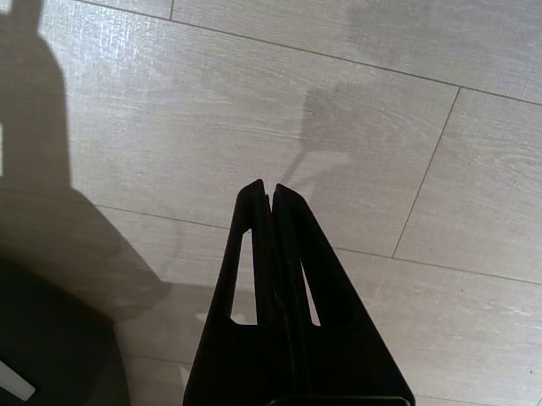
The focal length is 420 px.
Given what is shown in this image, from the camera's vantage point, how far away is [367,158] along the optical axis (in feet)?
1.42

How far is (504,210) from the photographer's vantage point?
467 millimetres

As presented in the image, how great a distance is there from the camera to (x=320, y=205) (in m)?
0.45

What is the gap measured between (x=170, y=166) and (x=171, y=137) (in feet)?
0.10

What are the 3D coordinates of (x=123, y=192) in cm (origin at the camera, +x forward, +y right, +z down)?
(42.6, -15.5, -1.1)

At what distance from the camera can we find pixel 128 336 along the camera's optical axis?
1.613 feet

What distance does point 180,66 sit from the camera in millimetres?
385

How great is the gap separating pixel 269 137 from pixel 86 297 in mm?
281

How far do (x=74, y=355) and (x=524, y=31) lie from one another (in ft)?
1.71

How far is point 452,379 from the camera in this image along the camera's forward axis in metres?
0.55

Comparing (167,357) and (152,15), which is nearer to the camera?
(152,15)

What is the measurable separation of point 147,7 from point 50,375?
1.034 feet

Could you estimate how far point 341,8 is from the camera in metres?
0.38

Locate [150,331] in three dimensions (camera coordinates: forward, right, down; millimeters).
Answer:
(492, -147, 156)

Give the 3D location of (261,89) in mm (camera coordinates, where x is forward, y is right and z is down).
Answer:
(399, -10, -108)

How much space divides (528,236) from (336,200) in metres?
0.22

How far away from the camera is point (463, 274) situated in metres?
0.49

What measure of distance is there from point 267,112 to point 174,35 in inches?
4.32

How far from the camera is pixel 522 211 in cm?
47.0
